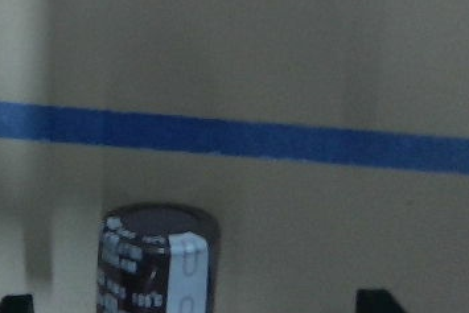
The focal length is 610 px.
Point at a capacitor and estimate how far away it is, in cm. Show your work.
Position in the image: (156, 271)
Edge pixels: (96, 304), (211, 310)
Apparent span = sqrt((211 - 96)^2 + (310 - 304)^2) = 115 px
Real span ≈ 2.8 cm
Depth = focal length * real span / apparent span = 610 * 2.8 / 115 = 14.9 cm
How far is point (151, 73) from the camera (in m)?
0.162
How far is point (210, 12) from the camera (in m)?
0.159
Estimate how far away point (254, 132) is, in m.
0.163
